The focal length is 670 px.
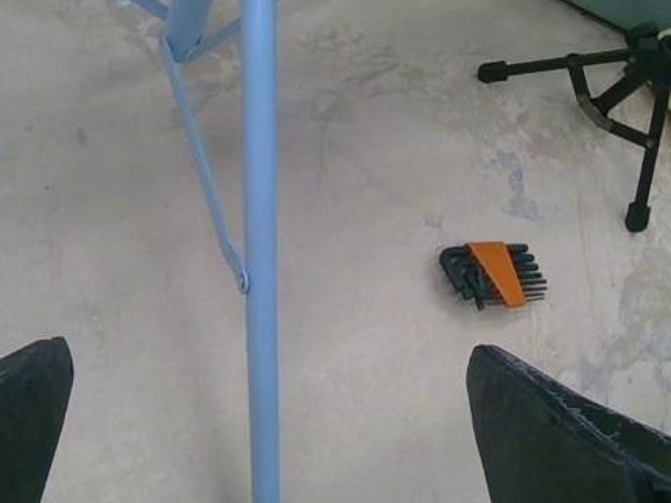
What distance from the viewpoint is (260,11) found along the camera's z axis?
9.46 inches

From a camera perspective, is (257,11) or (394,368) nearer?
(257,11)

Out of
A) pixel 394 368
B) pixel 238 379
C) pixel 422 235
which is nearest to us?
pixel 238 379

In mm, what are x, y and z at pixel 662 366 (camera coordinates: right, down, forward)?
(229, 81, 483)

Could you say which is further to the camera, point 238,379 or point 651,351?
point 651,351

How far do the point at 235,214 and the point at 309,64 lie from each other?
0.432ft

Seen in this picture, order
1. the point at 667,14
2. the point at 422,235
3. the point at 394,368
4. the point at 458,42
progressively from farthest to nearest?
the point at 667,14, the point at 458,42, the point at 422,235, the point at 394,368

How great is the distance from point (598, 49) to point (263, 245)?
44.6cm

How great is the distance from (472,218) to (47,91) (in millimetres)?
286

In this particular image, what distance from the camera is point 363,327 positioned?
40.6 centimetres

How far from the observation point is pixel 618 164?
54.5cm

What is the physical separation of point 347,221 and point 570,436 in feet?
1.113

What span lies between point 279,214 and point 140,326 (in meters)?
0.110

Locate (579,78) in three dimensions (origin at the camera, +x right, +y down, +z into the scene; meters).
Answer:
(0.181, -0.129, 0.506)

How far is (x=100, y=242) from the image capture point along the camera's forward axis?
36.4 centimetres

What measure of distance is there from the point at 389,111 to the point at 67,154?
0.724 feet

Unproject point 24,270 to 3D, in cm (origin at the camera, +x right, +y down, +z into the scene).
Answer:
(-16.4, 1.0, 34.4)

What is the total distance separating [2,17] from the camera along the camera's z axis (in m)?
0.392

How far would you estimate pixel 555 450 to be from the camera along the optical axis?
0.100 m

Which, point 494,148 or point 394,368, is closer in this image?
point 394,368

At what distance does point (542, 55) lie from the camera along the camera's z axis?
559mm

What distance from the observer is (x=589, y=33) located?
1.943 feet

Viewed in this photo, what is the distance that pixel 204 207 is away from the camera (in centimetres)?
39.6
